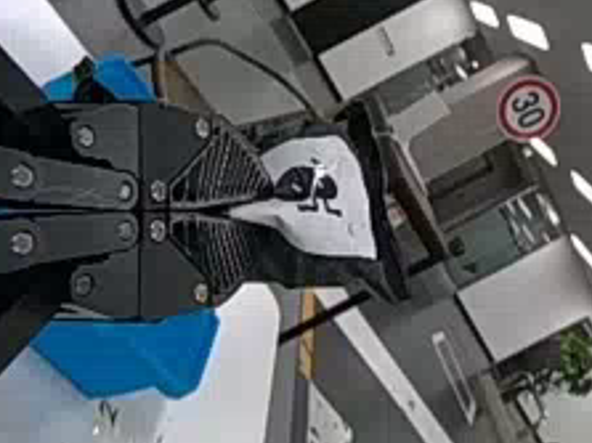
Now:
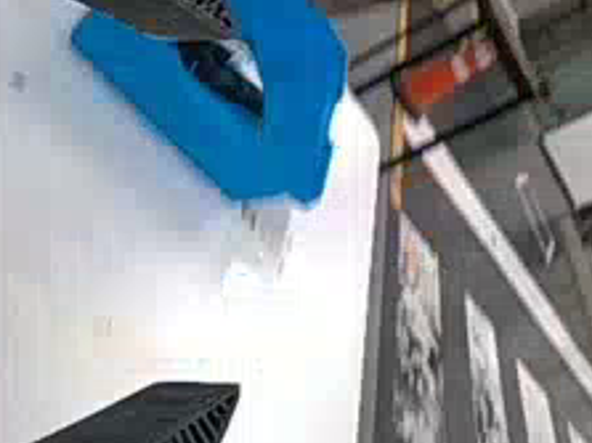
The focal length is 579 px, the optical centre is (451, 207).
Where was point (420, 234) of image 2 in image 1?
[331, 404]
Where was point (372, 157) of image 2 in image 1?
[271, 328]
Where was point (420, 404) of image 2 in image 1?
out of view
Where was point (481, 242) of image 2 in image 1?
[398, 407]
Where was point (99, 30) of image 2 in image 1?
out of view
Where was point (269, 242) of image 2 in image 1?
out of view
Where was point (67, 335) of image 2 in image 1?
out of view
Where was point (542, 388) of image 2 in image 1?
out of view
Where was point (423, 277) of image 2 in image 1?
out of view
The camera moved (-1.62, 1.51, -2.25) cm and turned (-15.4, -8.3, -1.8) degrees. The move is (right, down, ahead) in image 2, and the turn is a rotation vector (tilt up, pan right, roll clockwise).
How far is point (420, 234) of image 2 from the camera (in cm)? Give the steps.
Same point in image 1: (331, 404)
Lens distortion: small
Without the rotation = (331, 404) rotated by (15.4, 8.3, 1.8) degrees = (417, 237)
Shift in x = 417 - 420 = -3 px, too small to triangulate
Depth ~ 324.8 cm
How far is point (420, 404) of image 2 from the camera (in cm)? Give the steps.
Same point in image 1: out of view, so can't triangulate
Depth ~ 238.4 cm
